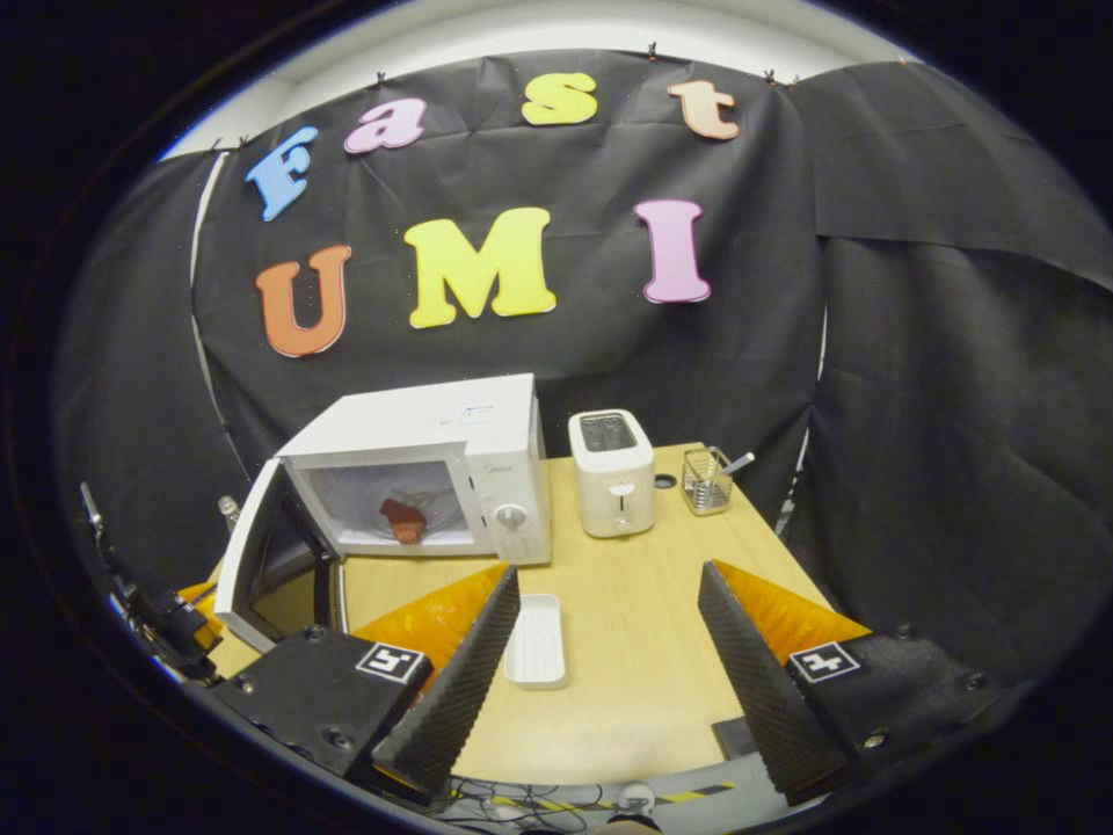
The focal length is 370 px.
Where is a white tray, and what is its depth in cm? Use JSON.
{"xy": [536, 640], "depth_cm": 40.1}
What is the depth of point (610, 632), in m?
0.428
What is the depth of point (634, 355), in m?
0.898
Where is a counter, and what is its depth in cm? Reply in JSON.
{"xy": [639, 696], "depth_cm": 32.6}
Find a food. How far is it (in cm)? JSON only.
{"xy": [404, 518], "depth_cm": 56.7}
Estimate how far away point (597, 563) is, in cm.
56.1
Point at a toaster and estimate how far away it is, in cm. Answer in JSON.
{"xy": [611, 472], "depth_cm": 56.2}
